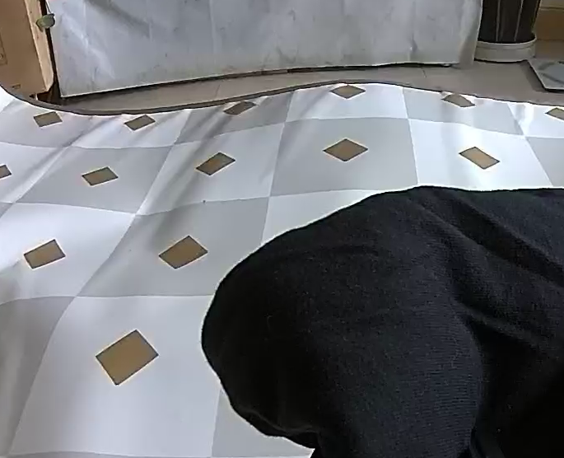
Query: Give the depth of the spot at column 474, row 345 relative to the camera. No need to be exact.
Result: about 6 in
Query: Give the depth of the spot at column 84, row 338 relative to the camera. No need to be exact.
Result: about 20 in
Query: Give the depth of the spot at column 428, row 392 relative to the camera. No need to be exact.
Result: about 5 in
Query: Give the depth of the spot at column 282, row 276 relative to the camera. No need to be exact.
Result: about 6 in
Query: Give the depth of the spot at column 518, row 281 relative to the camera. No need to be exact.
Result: about 6 in
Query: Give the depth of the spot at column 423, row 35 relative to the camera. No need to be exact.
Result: about 65 in
